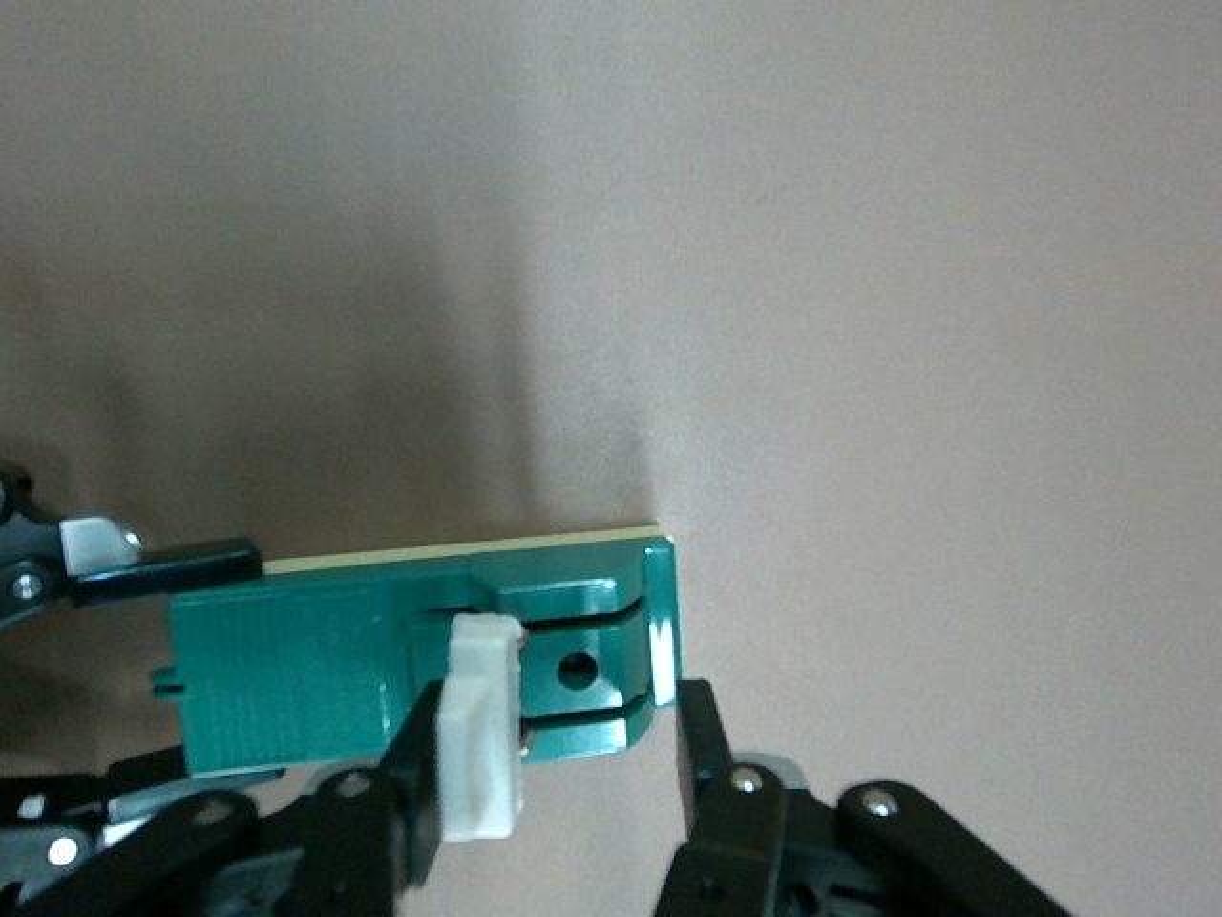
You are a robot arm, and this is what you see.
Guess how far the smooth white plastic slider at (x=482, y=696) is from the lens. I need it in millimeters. 138 millimeters
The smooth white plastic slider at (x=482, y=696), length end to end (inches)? 1.6 inches
